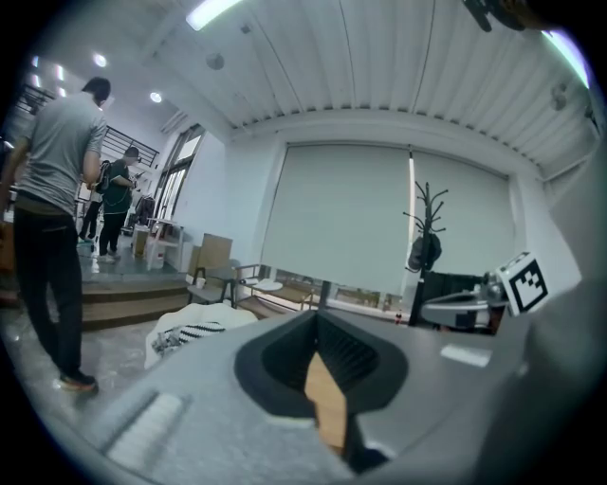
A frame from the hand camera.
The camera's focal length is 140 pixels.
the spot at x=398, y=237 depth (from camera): 136 cm
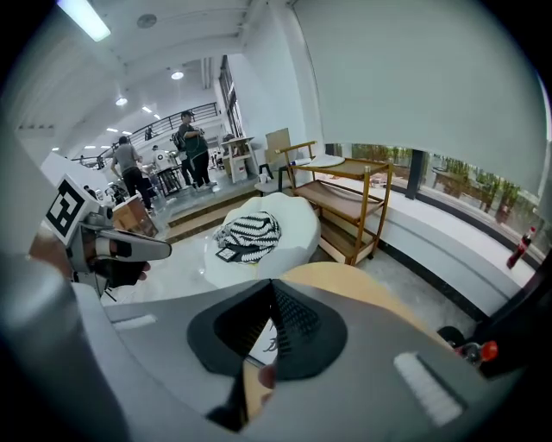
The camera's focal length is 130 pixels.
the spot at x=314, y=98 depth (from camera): 98 cm
